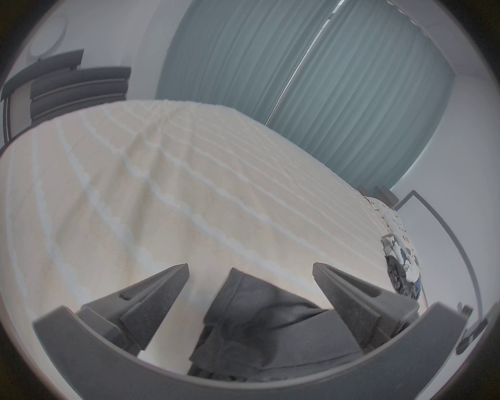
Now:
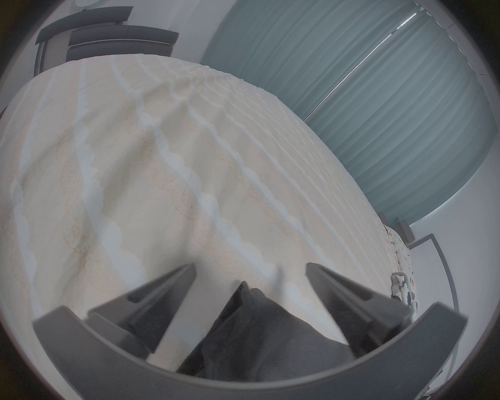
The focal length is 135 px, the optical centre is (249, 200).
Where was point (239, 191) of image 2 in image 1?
[217, 207]
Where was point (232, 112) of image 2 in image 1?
[198, 143]
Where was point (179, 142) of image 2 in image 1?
[166, 183]
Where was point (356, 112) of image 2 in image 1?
[311, 102]
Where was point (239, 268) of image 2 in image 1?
[228, 256]
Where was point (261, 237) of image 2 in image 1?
[239, 233]
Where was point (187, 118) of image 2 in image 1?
[165, 162]
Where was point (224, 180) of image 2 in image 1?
[205, 202]
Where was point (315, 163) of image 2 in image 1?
[279, 164]
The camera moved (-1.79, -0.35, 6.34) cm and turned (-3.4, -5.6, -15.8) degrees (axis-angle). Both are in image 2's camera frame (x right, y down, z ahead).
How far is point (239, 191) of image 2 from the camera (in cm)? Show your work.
Match in image 1: (217, 207)
Lens distortion: small
Without the rotation = (217, 207) rotated by (3.4, 5.6, 15.8) degrees = (231, 192)
Parallax in x = 231 - 239 = -8 px, too small to triangulate
Depth by eye ≈ 14.7 cm
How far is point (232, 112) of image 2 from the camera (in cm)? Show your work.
Match in image 1: (198, 143)
Lens distortion: too large to triangulate
Depth by eye ≈ 25.4 cm
